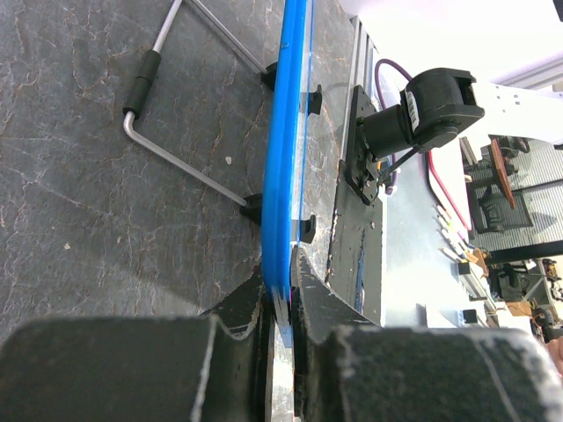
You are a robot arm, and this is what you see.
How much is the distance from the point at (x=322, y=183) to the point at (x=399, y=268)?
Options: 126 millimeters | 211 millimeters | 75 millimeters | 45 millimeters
211 millimeters
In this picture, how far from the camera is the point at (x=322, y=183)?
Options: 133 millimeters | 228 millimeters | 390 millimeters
390 millimeters
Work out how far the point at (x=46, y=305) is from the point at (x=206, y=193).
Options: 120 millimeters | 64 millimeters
120 millimeters
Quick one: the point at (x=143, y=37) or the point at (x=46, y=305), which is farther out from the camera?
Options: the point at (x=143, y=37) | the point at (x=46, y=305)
the point at (x=143, y=37)
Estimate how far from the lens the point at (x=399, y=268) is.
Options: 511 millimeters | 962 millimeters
511 millimeters
